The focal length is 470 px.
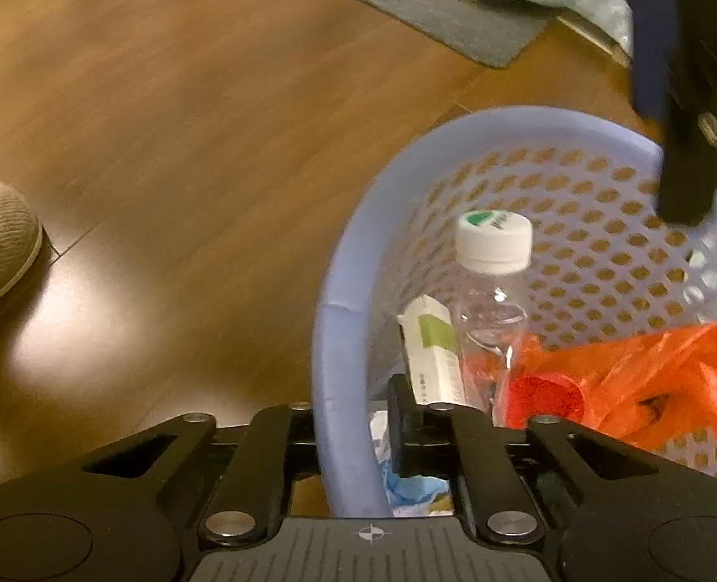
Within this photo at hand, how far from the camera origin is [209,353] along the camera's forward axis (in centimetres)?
28.8

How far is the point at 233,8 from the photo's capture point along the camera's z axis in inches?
19.08

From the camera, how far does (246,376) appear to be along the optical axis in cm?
28.7

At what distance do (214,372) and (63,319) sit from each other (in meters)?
0.115

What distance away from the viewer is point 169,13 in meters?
0.461

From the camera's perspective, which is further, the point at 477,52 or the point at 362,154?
the point at 477,52

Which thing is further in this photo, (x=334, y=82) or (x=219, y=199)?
(x=334, y=82)

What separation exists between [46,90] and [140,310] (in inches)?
11.16

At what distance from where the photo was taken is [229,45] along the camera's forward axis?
44.3 cm

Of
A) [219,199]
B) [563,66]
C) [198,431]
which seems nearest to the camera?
[198,431]

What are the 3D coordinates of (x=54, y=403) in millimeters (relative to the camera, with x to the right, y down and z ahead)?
(-192, 74, 247)

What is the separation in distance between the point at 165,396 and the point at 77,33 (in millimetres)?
448

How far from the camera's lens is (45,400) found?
0.806ft

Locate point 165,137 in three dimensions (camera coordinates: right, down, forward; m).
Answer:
(-0.166, -0.129, 0.363)

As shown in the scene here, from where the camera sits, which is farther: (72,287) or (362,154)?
(362,154)

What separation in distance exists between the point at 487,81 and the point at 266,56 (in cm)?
25.5

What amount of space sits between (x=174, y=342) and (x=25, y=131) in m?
0.267

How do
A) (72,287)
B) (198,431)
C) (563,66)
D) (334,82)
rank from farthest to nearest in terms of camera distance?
(563,66), (334,82), (72,287), (198,431)

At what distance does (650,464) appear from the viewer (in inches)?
2.44

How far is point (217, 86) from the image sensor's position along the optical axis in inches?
16.03

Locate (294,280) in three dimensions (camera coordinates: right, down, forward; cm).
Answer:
(-4.5, -0.7, 32.8)

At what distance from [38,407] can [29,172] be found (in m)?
0.205

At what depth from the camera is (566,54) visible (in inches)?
22.30
